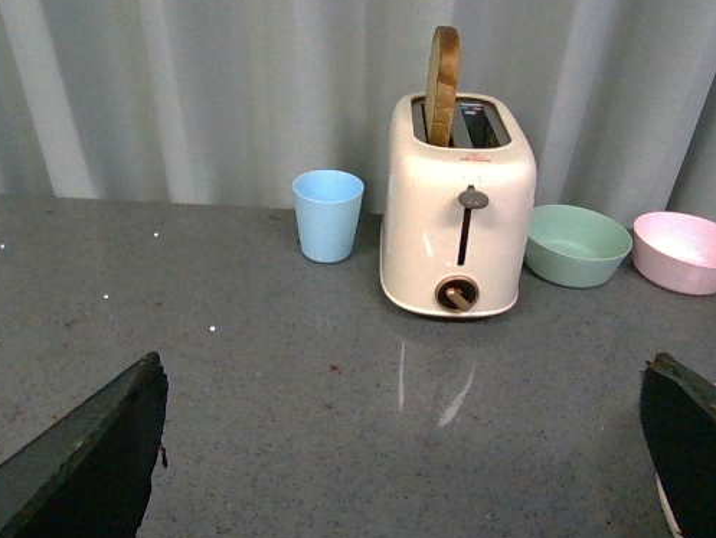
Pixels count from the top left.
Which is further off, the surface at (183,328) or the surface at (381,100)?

the surface at (381,100)

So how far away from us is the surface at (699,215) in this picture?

0.733 m

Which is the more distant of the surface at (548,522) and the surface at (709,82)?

the surface at (709,82)

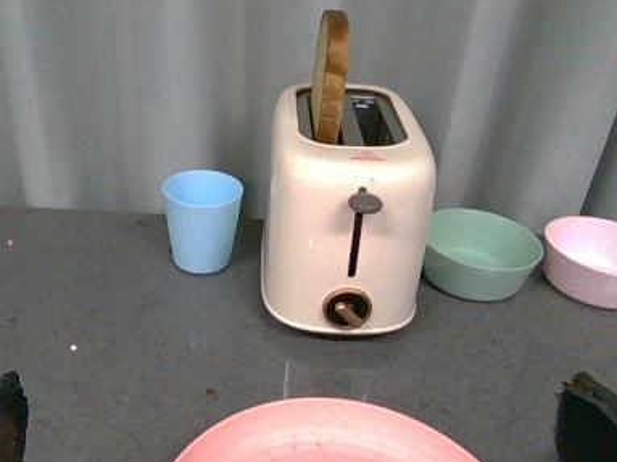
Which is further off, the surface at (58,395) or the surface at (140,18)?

the surface at (140,18)

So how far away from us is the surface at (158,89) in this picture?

0.662 m

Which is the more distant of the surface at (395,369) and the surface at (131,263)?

the surface at (131,263)

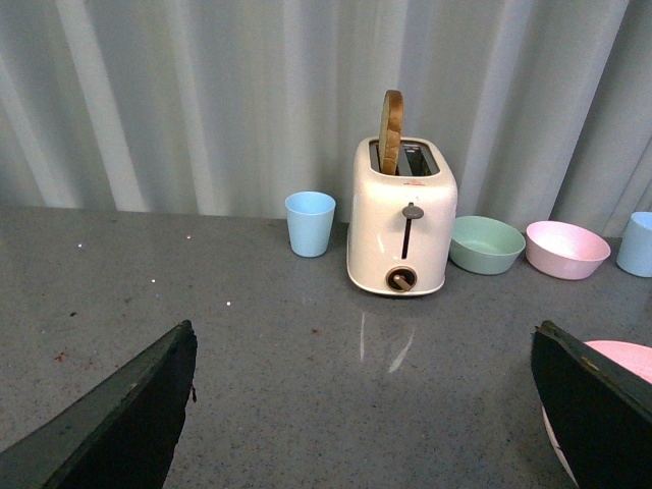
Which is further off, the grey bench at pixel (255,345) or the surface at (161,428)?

the grey bench at pixel (255,345)

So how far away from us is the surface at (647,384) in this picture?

0.075 m

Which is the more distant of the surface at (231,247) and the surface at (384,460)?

the surface at (231,247)

